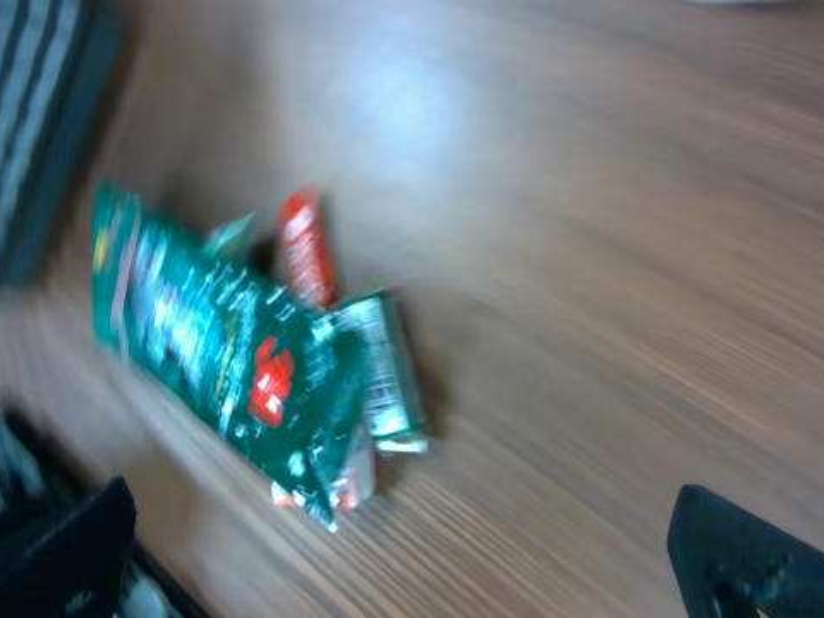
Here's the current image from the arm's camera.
With the gripper as reference, the green packet at <260, 359> sits to the left.
The image puts the green packet at <260, 359> at a depth of 15 inches.
